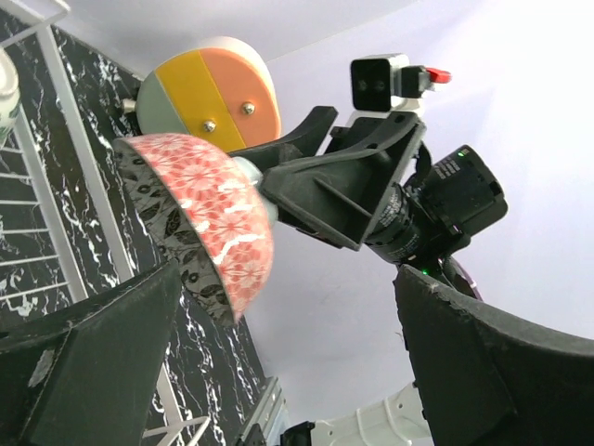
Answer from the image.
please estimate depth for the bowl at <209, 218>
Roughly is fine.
15 cm

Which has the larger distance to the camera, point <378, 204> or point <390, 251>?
Point <390, 251>

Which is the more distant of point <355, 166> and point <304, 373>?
Point <304, 373>

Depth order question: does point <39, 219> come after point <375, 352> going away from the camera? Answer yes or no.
No

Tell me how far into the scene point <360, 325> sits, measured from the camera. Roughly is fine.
87 cm

